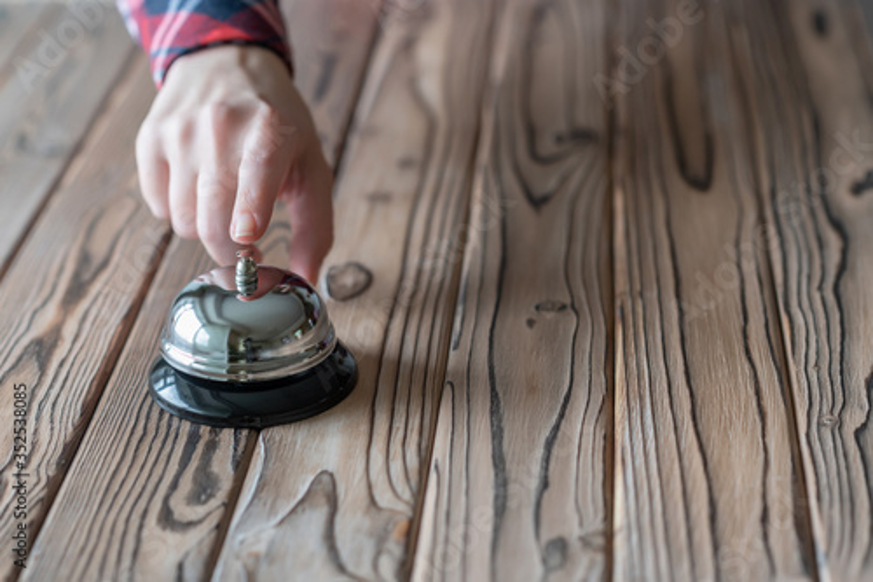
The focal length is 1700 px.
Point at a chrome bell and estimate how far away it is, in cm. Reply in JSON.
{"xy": [250, 350], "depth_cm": 69.1}
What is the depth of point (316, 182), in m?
0.786
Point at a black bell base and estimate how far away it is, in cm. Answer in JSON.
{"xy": [255, 394], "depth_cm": 69.9}
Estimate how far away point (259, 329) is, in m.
0.692
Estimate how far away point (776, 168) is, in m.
0.891
